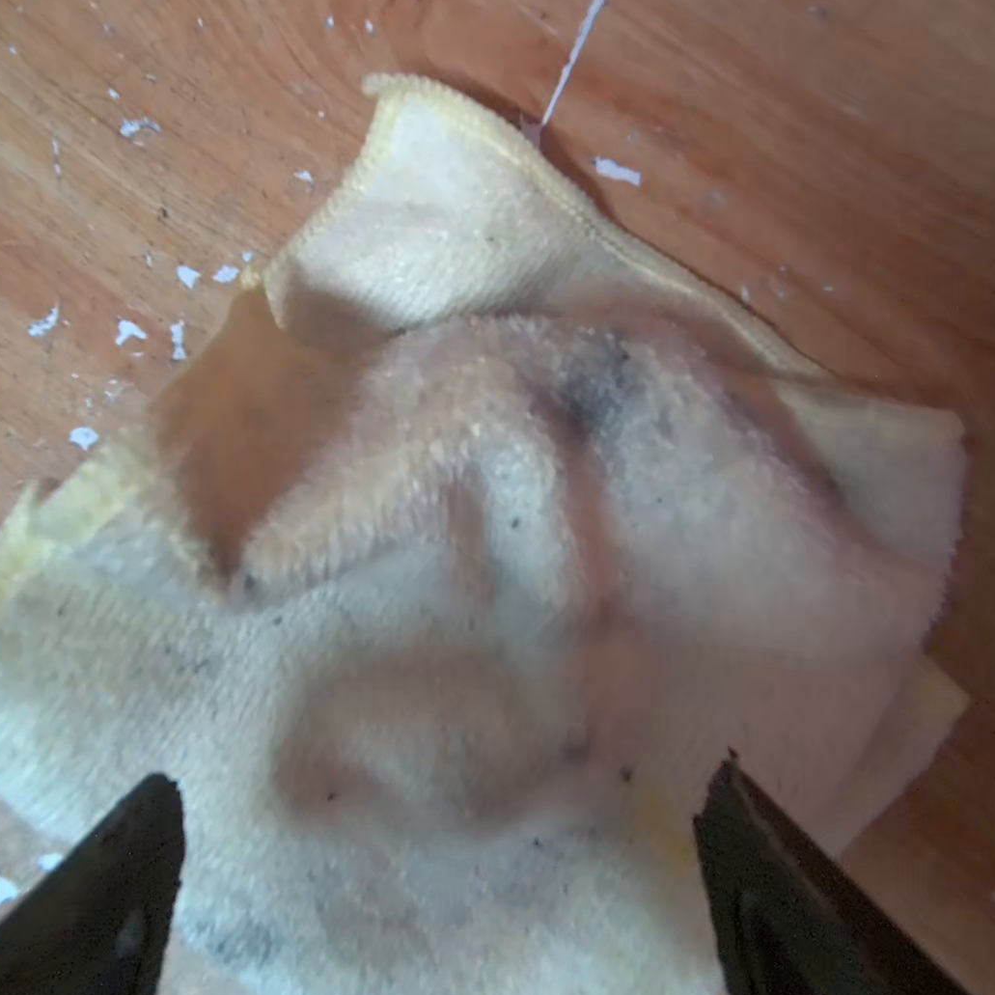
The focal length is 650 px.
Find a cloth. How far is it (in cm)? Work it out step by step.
Location: (500, 542)
Opposite edges: (229, 966), (719, 295)
Apparent size = √((719 − 229)² + (966 − 295)²) = 831 px
Physical size ≈ 15.3 cm
Distance = focal length × physical size ÷ apparent size = 650 × 15.3 ÷ 831 = 12.0 cm
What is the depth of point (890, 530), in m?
0.119
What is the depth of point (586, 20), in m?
0.142
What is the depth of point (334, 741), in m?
0.119
